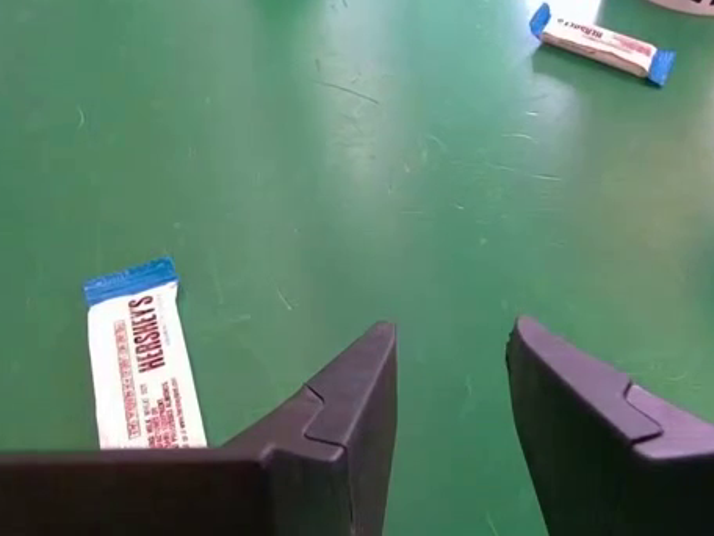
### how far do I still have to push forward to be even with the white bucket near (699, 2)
around 0.309 m

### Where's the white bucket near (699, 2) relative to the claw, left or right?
right

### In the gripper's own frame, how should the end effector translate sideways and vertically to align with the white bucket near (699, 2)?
right: 0.197 m; up: 0.099 m

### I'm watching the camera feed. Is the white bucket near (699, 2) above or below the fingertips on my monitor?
above

